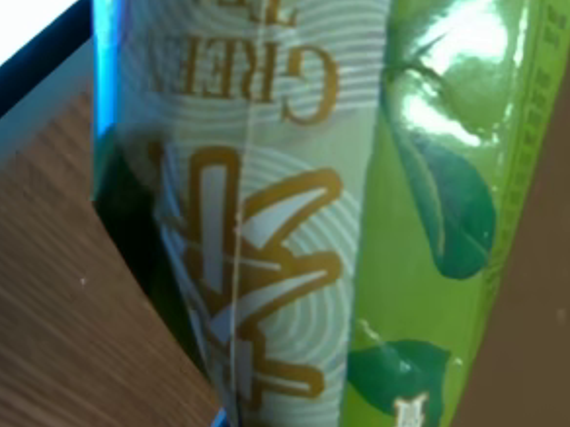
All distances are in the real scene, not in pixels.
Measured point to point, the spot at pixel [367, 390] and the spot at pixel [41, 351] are 16 cm apart.
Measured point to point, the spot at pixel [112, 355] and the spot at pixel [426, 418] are 17 cm apart.
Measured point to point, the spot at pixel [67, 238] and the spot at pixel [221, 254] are 16 cm apart.
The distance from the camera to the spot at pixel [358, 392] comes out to 6 cm.
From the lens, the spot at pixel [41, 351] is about 20 cm away.
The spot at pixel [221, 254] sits 6 cm from the camera.
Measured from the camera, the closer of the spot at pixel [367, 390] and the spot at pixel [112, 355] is the spot at pixel [367, 390].
